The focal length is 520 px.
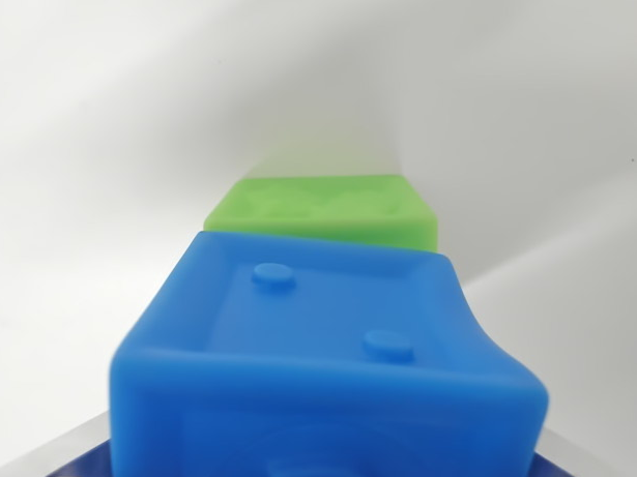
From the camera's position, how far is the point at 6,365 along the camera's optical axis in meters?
0.189

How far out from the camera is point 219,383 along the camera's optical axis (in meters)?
0.067

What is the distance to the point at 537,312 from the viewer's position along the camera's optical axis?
0.180 metres

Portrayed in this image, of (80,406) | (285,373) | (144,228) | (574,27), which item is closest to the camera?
(285,373)

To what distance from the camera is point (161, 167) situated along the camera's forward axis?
167 mm

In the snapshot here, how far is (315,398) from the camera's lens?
0.223ft

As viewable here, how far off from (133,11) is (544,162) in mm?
132

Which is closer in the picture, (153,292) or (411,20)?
(411,20)

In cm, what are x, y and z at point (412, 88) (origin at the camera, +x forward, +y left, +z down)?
(15.9, -2.9, -4.6)

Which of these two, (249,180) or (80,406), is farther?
(80,406)

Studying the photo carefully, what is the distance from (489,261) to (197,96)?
0.354 ft

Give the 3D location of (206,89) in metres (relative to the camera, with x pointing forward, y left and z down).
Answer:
(0.160, 0.034, -0.045)

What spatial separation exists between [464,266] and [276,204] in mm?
73

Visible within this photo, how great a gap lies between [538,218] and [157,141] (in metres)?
0.124

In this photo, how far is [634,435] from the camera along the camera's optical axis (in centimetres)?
19.5

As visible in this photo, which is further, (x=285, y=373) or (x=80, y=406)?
(x=80, y=406)

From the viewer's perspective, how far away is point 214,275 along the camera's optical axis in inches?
3.51

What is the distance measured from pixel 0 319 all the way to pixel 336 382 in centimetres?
16.1

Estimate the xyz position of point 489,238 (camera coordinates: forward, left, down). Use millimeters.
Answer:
(173, -57, 0)

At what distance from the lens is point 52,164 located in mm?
168

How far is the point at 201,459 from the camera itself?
0.236 ft

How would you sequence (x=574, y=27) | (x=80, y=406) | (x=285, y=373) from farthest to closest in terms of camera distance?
(x=80, y=406), (x=574, y=27), (x=285, y=373)

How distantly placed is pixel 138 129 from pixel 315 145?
0.180 feet
